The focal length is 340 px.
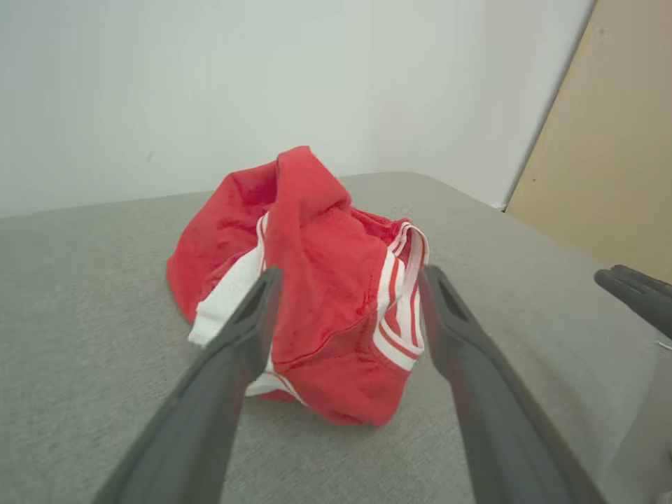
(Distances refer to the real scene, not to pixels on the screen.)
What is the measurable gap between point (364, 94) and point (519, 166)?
2.815ft

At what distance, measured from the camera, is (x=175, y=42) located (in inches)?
19.62

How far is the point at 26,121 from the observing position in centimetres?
43.9

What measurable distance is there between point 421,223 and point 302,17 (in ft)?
1.369

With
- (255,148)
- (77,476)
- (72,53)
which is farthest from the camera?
(255,148)

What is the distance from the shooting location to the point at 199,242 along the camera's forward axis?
0.906 ft

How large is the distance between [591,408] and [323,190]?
297 millimetres

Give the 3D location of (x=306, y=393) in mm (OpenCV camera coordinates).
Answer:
(-15, 74, 173)

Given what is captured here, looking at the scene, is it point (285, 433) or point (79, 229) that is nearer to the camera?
point (285, 433)

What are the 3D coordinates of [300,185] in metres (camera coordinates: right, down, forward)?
(-0.019, -0.038, 0.193)

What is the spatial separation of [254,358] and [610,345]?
16.90 inches

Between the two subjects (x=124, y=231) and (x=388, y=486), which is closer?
(x=388, y=486)

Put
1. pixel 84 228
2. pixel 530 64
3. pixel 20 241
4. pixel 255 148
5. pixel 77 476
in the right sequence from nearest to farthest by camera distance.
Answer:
1. pixel 77 476
2. pixel 20 241
3. pixel 84 228
4. pixel 255 148
5. pixel 530 64

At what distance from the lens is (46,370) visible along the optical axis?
0.637 ft

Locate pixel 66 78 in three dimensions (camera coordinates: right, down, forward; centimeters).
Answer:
(-35.2, -22.8, 44.5)

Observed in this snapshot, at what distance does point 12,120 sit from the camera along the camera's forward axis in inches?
16.93

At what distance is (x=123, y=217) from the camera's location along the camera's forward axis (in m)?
0.354

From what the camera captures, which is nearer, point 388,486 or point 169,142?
point 388,486

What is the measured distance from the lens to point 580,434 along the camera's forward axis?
24.9cm

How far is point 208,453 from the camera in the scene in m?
0.062

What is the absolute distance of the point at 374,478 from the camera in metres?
0.192

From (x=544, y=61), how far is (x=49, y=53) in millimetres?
1202

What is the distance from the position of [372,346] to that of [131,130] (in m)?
0.516
